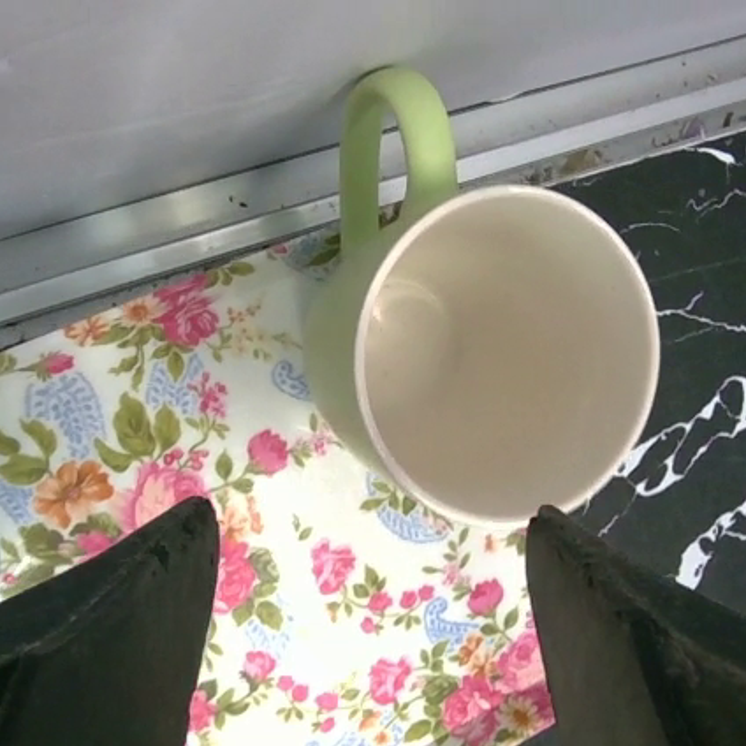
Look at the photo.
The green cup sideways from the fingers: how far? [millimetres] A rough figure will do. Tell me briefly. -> It comes to 34 mm to the right.
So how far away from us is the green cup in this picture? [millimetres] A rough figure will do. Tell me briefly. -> Roughly 248 mm.
